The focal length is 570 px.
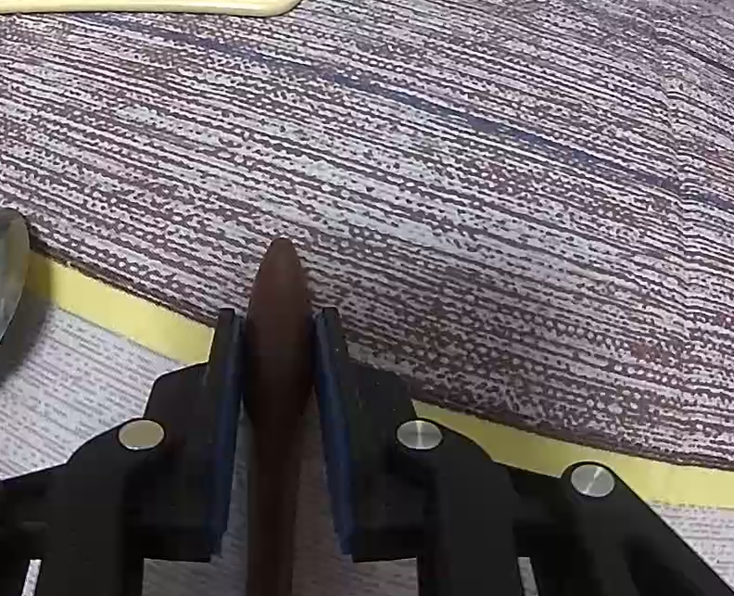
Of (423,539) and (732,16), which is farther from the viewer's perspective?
(732,16)

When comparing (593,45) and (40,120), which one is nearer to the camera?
(40,120)

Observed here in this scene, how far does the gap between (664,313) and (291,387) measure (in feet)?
0.34

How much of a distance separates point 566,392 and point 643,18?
0.534 ft

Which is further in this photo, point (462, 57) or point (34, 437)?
point (462, 57)

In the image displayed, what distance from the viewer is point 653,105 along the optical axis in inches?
7.01

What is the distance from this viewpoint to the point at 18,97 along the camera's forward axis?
0.15 m

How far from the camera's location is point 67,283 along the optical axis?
129mm

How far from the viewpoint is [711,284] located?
152 millimetres

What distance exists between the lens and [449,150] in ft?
0.52

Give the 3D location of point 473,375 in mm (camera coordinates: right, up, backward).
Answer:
(25, -19, -135)

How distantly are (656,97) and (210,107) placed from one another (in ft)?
0.51

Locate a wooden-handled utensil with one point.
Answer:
(275, 420)

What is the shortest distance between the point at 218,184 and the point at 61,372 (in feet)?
0.21

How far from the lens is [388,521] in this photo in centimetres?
7.1

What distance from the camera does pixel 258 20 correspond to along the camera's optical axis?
171mm

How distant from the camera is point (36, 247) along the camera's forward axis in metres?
0.13

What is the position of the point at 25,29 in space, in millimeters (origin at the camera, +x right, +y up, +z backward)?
(-121, 93, -160)
